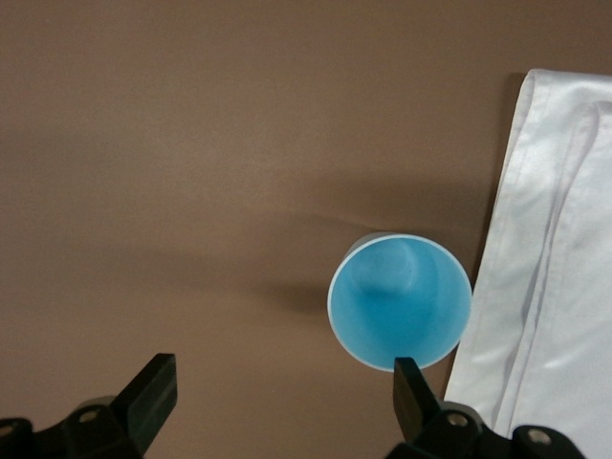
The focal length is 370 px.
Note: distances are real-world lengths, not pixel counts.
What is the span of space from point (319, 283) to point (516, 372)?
0.539 ft

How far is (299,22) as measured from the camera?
0.258 metres

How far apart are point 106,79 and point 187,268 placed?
15.3 cm

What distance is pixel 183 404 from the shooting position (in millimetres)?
308

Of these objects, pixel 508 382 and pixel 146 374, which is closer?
pixel 146 374

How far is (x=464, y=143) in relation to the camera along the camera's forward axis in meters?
0.262

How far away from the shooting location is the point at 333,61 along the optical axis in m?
0.260

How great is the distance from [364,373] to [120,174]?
245 mm

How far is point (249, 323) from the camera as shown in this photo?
0.293 metres

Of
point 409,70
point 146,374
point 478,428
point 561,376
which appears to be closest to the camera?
point 478,428

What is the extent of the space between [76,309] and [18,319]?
0.172 feet

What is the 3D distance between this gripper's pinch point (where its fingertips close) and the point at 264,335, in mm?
133

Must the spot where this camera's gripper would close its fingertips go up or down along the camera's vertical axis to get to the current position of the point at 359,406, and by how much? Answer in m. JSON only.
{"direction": "down", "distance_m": 0.077}

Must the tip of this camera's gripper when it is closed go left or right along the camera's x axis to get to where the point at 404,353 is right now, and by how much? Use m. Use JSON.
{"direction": "right", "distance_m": 0.068}

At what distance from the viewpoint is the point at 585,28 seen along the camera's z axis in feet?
0.805

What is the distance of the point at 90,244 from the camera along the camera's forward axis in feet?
0.962

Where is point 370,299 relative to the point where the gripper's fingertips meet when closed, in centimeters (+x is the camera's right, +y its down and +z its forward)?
(5.7, -1.2, 11.8)

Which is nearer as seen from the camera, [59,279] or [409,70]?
[409,70]

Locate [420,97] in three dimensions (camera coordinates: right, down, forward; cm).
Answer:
(7.8, -9.6, 25.9)

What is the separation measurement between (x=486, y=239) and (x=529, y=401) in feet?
0.432

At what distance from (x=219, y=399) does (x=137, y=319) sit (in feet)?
0.308

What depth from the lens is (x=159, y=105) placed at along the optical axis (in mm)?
274

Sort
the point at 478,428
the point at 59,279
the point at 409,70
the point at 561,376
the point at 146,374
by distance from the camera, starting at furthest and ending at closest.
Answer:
the point at 59,279, the point at 561,376, the point at 409,70, the point at 146,374, the point at 478,428

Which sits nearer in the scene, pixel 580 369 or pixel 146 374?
pixel 146 374

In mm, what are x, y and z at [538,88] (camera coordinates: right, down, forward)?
(153, -97, 245)

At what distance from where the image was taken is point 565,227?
26.1cm

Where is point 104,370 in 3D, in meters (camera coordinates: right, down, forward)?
(-0.172, 0.115, 0.309)
